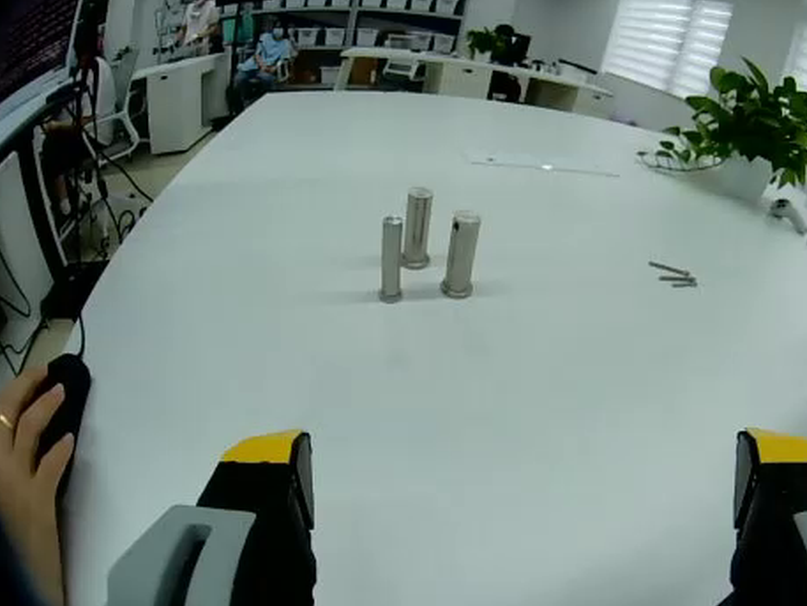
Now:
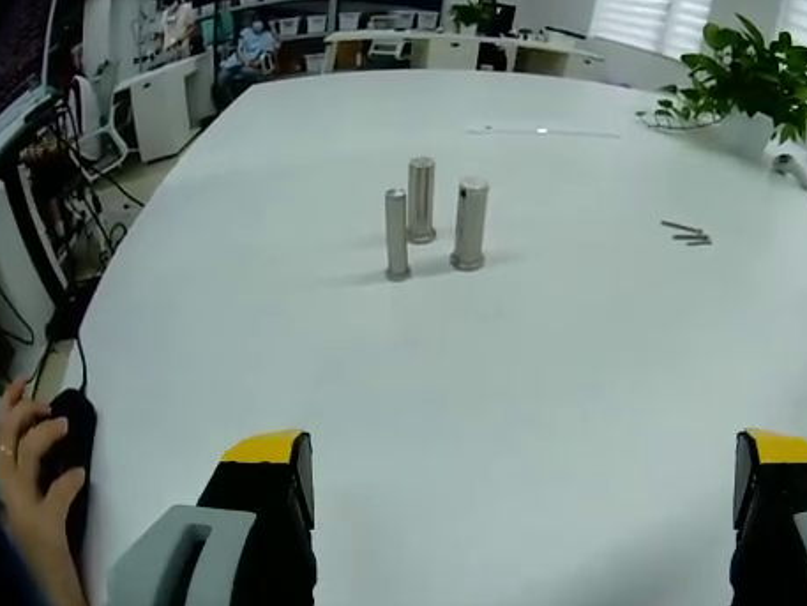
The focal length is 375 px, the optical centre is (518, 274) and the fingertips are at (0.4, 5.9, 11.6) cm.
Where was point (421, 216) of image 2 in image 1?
[416, 243]
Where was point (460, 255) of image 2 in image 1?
[449, 283]
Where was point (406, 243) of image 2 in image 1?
[400, 268]
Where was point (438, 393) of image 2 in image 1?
[425, 412]
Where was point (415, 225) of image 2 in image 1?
[410, 251]
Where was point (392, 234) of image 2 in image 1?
[387, 258]
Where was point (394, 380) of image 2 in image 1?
[383, 397]
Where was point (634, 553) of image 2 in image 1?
[620, 571]
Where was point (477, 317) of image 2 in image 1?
[465, 343]
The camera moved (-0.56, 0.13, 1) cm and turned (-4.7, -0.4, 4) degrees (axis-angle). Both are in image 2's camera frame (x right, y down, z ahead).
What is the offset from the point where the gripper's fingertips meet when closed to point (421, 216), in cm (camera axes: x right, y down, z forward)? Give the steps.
Match in image 1: (416, 243)
Lens distortion: small
Corrected for the turn = (416, 243) rotated by (4.7, 0.4, -4) degrees = (415, 219)
Disparity in x = 415 - 421 = -6 px, too small to triangulate
Depth ~ 27.6 cm
Right of the camera ~ -7.4 cm
Down from the camera ~ -4.4 cm
Offset = (right, down, depth) - fingertips = (-7.4, -4.4, 27.6) - (0.4, 5.9, 11.6) = (-7.8, -10.3, 16.0) cm
Between the fingers? no
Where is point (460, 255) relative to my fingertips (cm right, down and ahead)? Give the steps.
Match in image 1: (449, 283)
Lens distortion: small
Corrected for the turn = (449, 283) rotated by (4.7, 0.4, -4) degrees = (451, 257)
Disparity in x = 451 - 460 = -9 px, too small to triangulate
Depth ~ 26.6 cm
Right of the camera = (x - centre x) * depth / focal length = (460 - 518) * 26.6 / 375 = -4.1 cm
Down from the camera = (y - centre y) * depth / focal length = (255 - 274) * 26.6 / 375 = -1.3 cm
Offset = (right, down, depth) - fingertips = (-4.1, -1.3, 26.6) - (0.4, 5.9, 11.6) = (-4.5, -7.2, 15.0) cm
Between the fingers? no
